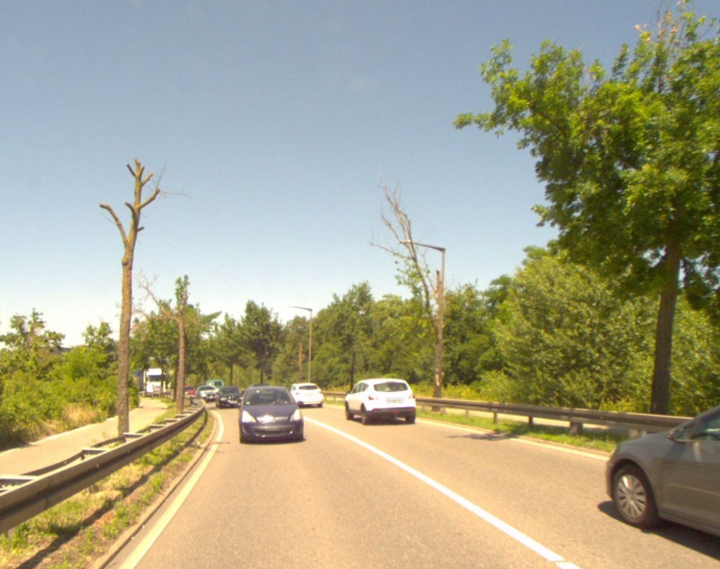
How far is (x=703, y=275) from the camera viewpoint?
12943 mm

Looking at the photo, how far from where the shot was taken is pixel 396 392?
56.9 feet

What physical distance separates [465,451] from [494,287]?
94.4 ft

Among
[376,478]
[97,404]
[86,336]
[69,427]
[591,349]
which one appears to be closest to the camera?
[376,478]

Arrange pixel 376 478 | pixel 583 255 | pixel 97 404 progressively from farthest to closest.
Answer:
1. pixel 97 404
2. pixel 583 255
3. pixel 376 478

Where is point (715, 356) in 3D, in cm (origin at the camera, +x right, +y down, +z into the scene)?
(989, 218, 1646)

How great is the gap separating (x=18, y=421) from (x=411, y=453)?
952 centimetres

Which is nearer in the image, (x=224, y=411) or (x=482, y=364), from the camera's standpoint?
(x=224, y=411)

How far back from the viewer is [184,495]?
23.5 ft

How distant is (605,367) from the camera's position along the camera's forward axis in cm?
2073

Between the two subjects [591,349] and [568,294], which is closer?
[591,349]

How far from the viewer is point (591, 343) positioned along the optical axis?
21202 millimetres

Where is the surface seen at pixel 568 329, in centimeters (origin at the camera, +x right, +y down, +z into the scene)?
(858, 207, 2394)

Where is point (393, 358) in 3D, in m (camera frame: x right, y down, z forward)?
(3.37, 8.17, 58.22)

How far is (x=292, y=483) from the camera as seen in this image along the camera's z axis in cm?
811

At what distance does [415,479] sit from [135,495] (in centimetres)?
448

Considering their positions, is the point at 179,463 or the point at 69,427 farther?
the point at 69,427

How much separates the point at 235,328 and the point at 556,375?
48853 mm

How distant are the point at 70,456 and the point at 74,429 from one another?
5.46m

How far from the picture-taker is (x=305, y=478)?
341 inches

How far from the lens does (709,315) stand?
43.2 feet

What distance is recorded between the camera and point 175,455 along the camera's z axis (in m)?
9.94

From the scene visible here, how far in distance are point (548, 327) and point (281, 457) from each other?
1782 centimetres
